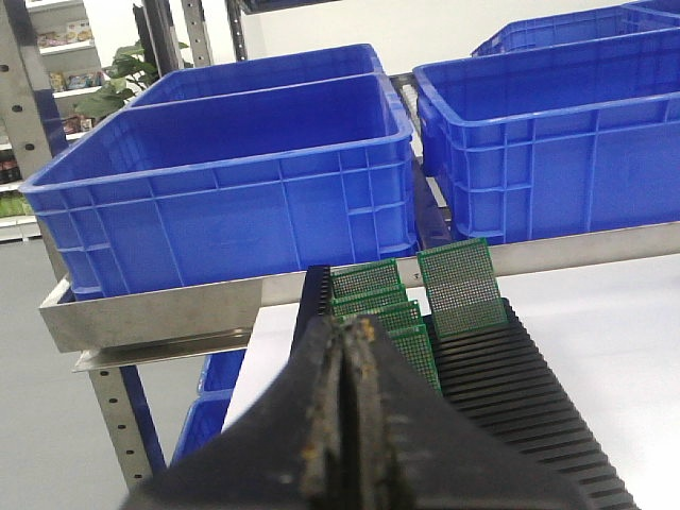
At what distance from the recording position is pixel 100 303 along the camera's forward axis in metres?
0.60

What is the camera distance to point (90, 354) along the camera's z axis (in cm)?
65.4

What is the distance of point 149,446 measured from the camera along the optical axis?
2.806ft

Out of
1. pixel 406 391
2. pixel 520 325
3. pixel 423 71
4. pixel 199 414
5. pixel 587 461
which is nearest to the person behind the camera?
pixel 406 391

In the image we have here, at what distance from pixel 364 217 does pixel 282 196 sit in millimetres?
94

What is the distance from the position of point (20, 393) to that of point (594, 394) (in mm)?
2166

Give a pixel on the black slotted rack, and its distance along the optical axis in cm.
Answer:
(521,394), 35.5 cm

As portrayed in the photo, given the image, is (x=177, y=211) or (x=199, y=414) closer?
(x=177, y=211)

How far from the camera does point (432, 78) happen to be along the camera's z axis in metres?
0.80

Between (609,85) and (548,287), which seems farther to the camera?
(609,85)

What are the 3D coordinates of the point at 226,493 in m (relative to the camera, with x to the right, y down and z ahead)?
(-0.012, 0.027, 0.053)

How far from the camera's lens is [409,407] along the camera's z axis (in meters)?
0.08

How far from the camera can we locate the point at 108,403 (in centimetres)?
80.1

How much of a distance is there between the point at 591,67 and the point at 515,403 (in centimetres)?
64.0

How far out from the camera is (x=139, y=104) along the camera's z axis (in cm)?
89.1

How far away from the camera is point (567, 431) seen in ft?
1.03

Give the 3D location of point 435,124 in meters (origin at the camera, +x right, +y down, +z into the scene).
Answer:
(0.115, -0.130, 0.637)

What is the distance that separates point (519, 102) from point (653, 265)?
355mm
